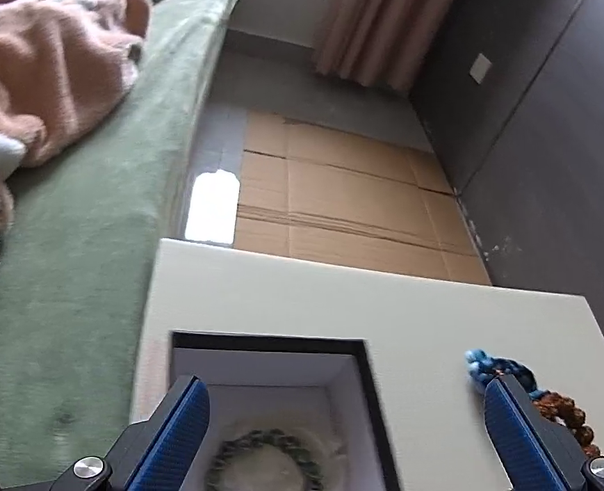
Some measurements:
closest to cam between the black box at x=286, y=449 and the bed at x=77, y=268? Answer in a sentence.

The black box sits closer.

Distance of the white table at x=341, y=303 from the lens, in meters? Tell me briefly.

0.320 m from the camera.

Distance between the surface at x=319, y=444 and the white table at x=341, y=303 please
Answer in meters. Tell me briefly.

Around 0.119 m.

